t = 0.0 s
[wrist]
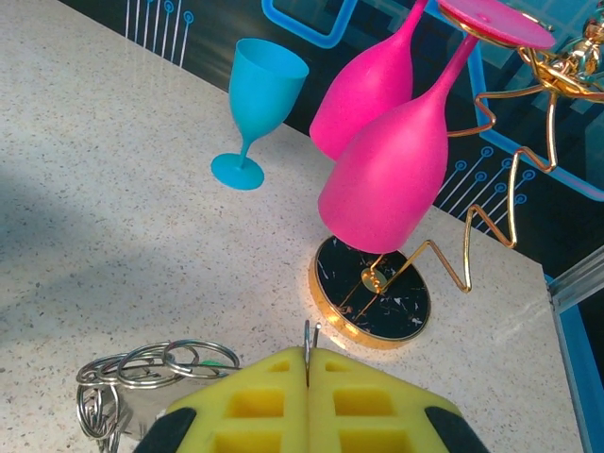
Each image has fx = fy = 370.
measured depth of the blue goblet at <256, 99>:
398 mm
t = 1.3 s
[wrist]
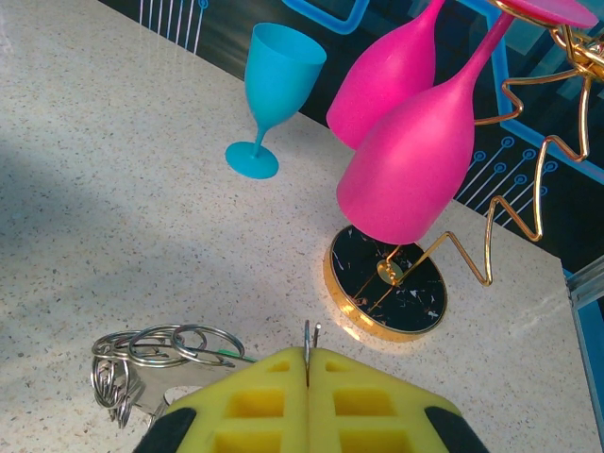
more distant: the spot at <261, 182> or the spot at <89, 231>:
the spot at <261, 182>
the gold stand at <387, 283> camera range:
421 mm
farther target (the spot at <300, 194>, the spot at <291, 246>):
the spot at <300, 194>
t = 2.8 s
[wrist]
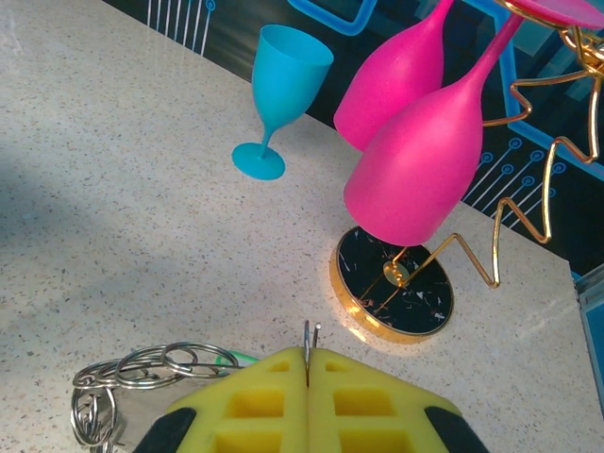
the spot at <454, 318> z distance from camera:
448 mm
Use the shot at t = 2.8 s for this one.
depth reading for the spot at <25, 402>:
256 mm
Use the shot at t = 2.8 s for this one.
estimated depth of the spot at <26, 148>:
393 mm
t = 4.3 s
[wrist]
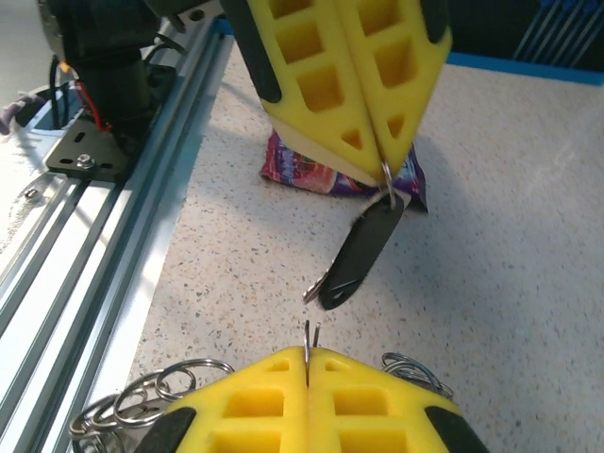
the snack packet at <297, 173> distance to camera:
350 mm
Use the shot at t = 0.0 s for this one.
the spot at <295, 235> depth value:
475 mm
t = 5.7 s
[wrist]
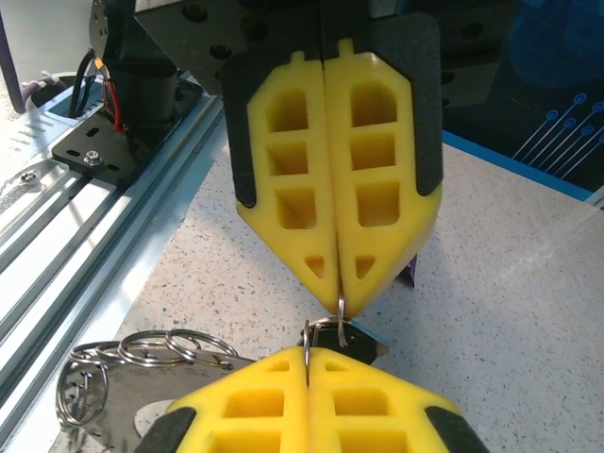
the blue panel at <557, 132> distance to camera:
652 mm
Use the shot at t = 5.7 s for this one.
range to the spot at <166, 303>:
268 mm
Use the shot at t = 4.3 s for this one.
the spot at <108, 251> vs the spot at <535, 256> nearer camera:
the spot at <108, 251>
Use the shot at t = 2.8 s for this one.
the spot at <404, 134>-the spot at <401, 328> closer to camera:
the spot at <404, 134>
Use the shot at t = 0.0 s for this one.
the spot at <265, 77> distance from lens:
377 mm
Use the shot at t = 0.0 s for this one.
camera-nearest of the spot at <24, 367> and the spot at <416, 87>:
the spot at <24, 367>
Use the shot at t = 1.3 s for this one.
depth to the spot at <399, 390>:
69 mm
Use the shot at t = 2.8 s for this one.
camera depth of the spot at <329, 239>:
462 mm
